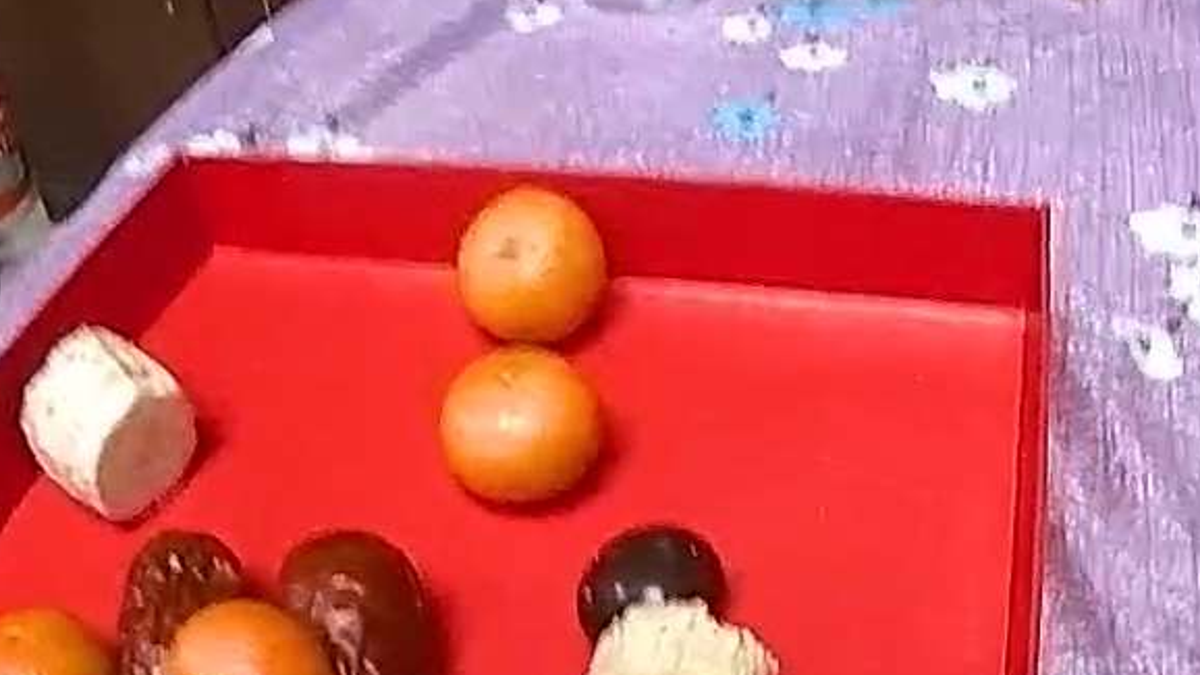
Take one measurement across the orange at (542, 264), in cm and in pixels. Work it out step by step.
True size ~ 3.4 cm
Endpoints: (457, 264), (605, 264)
Size in the image = 605 - 457 = 148 px
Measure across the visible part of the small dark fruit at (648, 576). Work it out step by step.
True size ~ 2.6 cm
Endpoints: (577, 595), (718, 558)
Size in the image = sqrt((718 - 577)**2 + (595 - 558)**2) = 146 px
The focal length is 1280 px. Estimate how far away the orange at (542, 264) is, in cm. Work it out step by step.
Depth = focal length * true size / size in the image = 1280 * 3.4 / 148 = 29.4 cm
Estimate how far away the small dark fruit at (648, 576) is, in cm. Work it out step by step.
Depth = focal length * true size / size in the image = 1280 * 2.6 / 146 = 22.8 cm
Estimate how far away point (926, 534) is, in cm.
25.6
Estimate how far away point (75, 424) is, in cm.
24.8
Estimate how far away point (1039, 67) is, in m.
0.406
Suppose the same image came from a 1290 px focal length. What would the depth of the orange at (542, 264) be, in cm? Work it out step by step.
Depth = focal length * true size / size in the image = 1290 * 3.4 / 148 = 29.6 cm
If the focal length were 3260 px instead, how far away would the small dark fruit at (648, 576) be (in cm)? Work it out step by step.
Depth = focal length * true size / size in the image = 3260 * 2.6 / 146 = 58.1 cm
